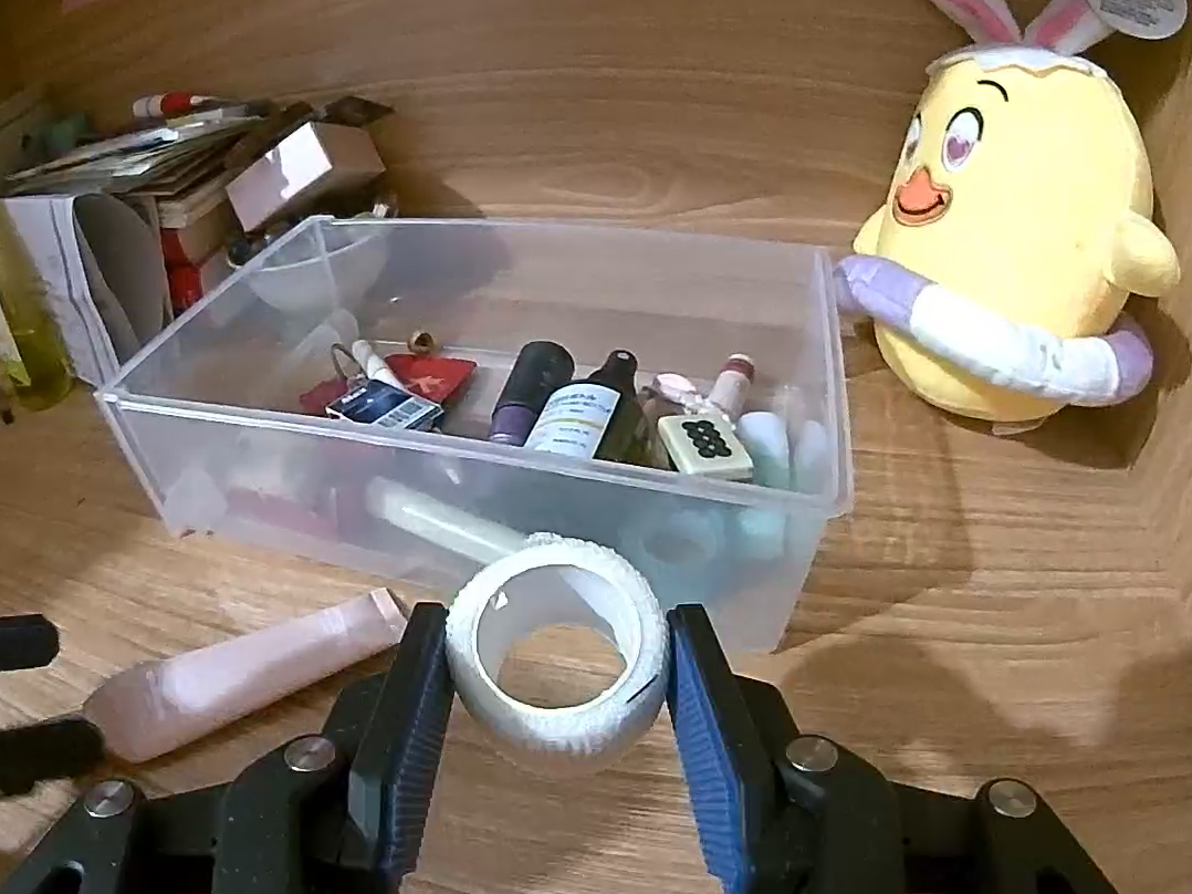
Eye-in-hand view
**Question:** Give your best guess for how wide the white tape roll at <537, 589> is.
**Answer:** Edge to edge, the white tape roll at <537, 589> spans 3.7 cm.

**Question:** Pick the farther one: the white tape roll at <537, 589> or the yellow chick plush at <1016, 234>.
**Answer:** Between the white tape roll at <537, 589> and the yellow chick plush at <1016, 234>, the object deeper in the scene is the yellow chick plush.

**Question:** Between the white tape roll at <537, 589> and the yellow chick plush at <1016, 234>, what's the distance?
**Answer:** Between the white tape roll at <537, 589> and the yellow chick plush at <1016, 234>, the distance is 22.7 cm.

